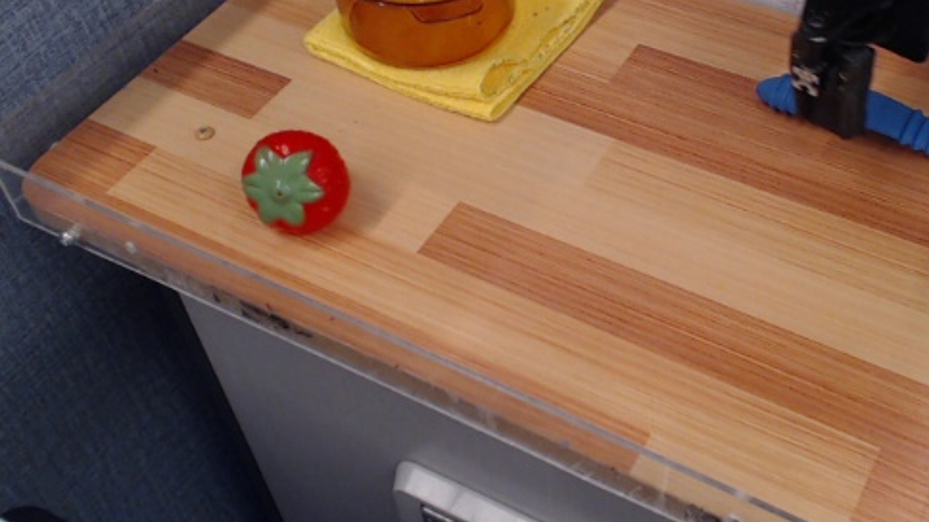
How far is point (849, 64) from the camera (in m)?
0.417
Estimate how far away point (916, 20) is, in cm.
47.5
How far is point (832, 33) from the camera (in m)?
0.404
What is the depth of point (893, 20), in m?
0.483
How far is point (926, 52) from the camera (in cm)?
48.3
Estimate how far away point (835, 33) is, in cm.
40.6
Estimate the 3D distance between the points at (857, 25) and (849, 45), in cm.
1.6
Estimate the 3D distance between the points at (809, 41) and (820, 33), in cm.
1.9
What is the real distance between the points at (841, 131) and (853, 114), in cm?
1.3
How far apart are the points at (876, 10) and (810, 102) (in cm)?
4.4
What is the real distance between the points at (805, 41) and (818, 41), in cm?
2.0
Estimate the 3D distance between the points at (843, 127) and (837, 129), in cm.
1.2
